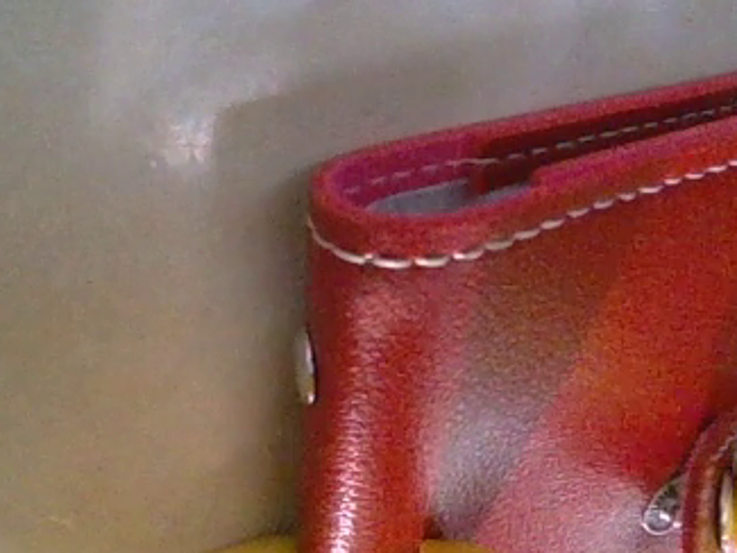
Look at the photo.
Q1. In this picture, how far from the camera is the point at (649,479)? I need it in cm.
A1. 10.6 cm

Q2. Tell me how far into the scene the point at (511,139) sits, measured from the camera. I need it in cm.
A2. 7.9 cm

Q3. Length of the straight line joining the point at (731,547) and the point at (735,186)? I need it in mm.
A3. 54 mm

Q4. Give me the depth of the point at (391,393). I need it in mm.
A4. 71 mm

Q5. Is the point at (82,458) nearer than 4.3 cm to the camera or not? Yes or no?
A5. no

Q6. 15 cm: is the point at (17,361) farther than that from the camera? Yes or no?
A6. no

